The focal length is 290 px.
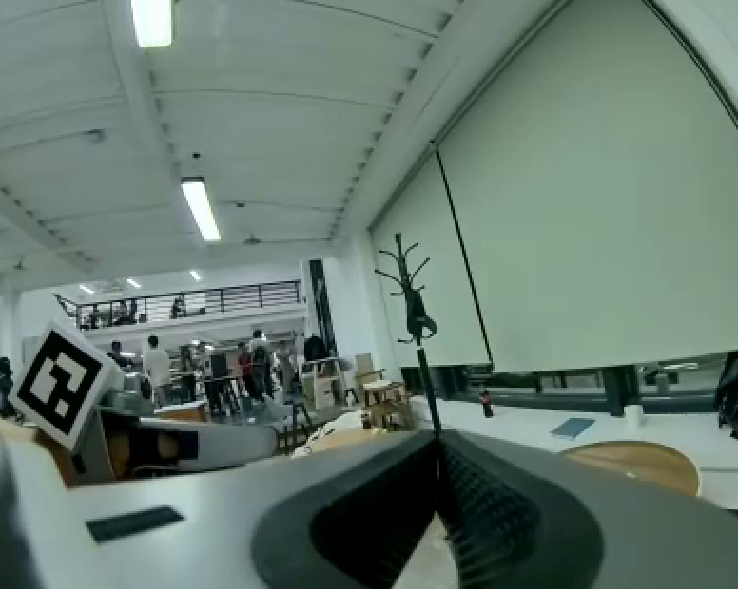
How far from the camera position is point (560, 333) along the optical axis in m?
1.306

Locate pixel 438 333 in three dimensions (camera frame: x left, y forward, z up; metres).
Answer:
(-0.614, 2.511, -0.354)

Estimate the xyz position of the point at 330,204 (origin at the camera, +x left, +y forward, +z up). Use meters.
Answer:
(0.527, 3.714, 1.162)

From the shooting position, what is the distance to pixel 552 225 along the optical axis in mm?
1285

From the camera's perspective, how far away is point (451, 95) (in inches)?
69.41

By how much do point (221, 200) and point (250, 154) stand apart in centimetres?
85.4

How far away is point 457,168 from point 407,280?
3.167 feet

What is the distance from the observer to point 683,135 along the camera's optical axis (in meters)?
0.596

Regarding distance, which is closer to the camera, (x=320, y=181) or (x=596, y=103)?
(x=596, y=103)

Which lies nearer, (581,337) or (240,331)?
(581,337)

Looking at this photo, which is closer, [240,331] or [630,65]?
[630,65]

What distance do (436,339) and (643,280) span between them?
1.849 meters

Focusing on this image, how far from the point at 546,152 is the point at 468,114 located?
2.654ft

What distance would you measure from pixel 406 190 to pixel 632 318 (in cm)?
236.2

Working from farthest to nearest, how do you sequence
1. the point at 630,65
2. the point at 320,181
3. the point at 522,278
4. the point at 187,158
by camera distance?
the point at 320,181 → the point at 187,158 → the point at 522,278 → the point at 630,65

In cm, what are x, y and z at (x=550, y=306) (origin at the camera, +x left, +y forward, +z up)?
(-98.0, 135.4, -6.9)

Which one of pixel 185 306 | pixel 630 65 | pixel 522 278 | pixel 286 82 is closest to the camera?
pixel 630 65

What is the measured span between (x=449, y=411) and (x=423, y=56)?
284.8 cm

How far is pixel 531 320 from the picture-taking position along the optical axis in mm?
1494

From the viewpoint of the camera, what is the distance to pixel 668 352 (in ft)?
2.493

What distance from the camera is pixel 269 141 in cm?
242.1

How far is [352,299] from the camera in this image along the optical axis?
14.080 ft

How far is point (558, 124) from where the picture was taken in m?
1.145
